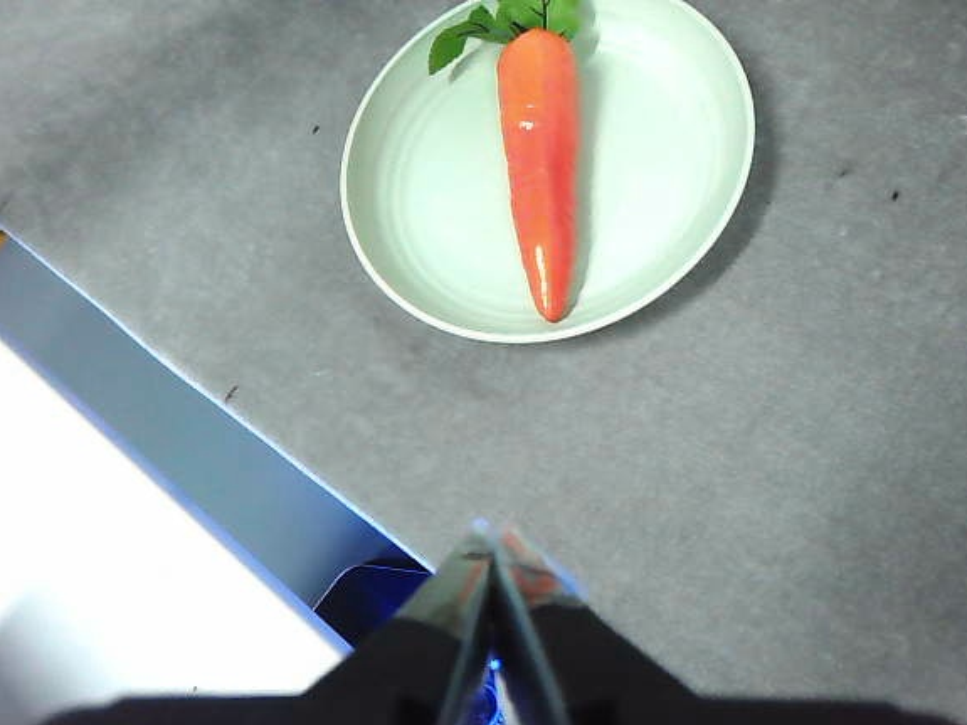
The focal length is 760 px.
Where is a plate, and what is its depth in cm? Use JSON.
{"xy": [666, 105], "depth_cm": 37.7}
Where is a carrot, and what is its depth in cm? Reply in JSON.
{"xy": [535, 71], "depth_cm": 36.3}
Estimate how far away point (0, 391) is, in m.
0.434
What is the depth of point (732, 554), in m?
0.311
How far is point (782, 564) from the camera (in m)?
0.305
